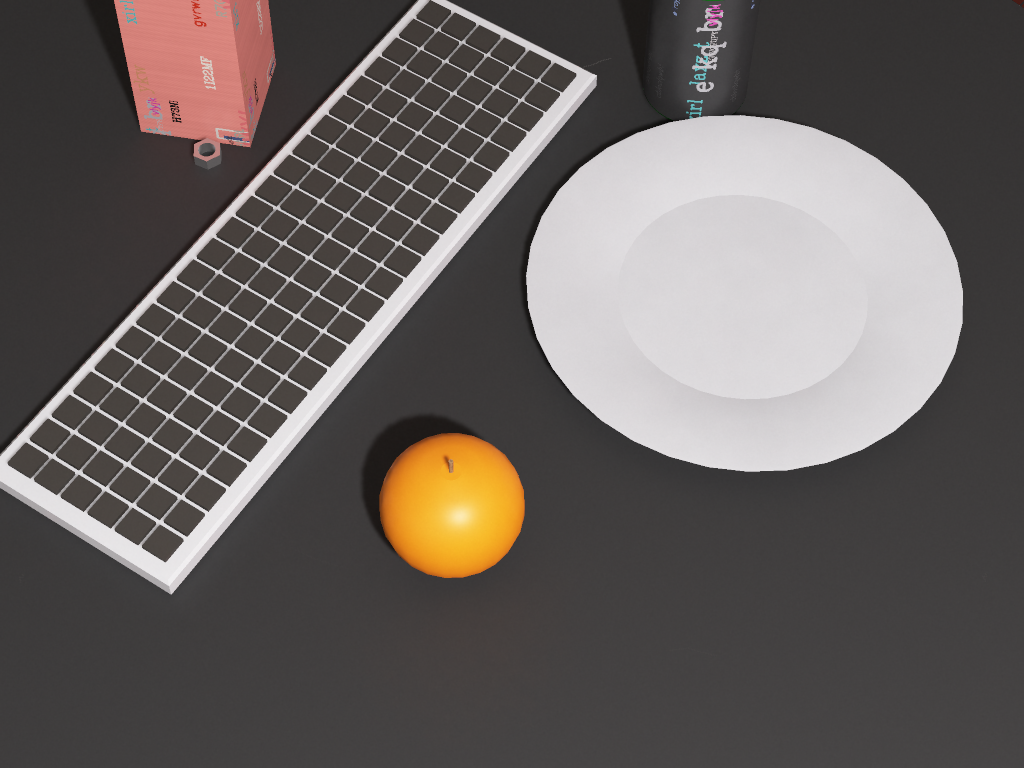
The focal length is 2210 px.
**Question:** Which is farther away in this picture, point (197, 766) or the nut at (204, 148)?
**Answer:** nut at (204, 148)

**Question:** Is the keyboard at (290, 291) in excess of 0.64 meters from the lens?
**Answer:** yes

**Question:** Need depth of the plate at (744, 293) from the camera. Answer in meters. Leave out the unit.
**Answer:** 1.31

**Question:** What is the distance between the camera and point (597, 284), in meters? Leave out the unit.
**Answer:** 1.31

